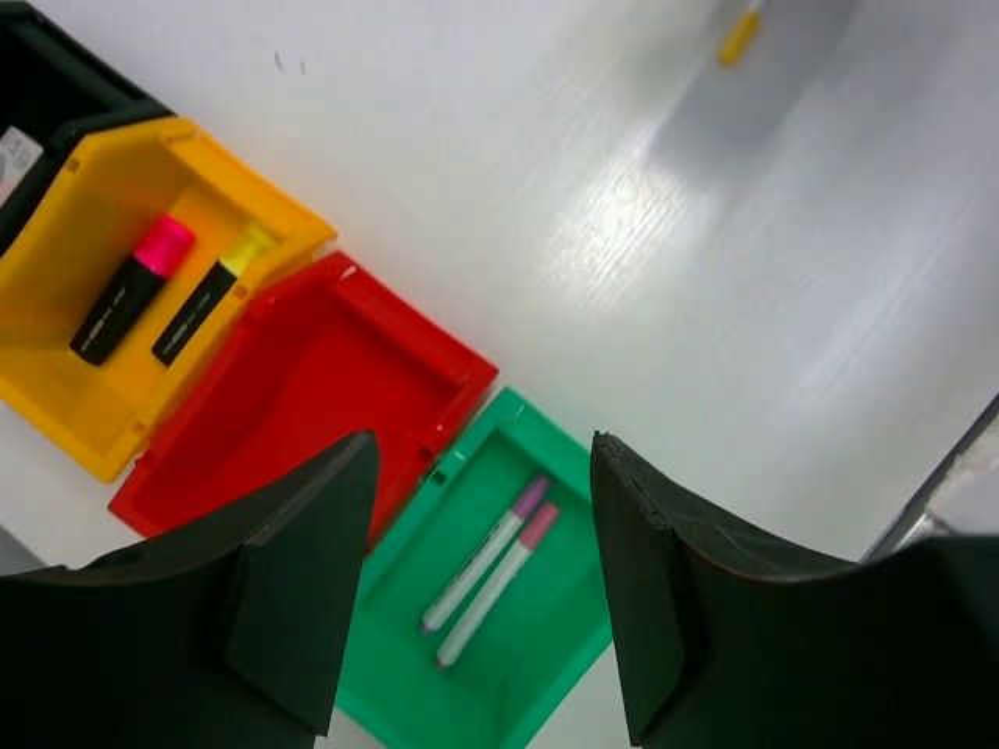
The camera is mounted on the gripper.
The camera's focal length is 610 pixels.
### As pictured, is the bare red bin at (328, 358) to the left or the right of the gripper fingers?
Left.

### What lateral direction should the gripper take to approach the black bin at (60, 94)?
Left.

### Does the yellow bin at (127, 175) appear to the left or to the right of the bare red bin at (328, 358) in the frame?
Left.

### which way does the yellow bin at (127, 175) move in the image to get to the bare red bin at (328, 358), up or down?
Down.

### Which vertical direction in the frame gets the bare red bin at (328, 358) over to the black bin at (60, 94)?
Up.

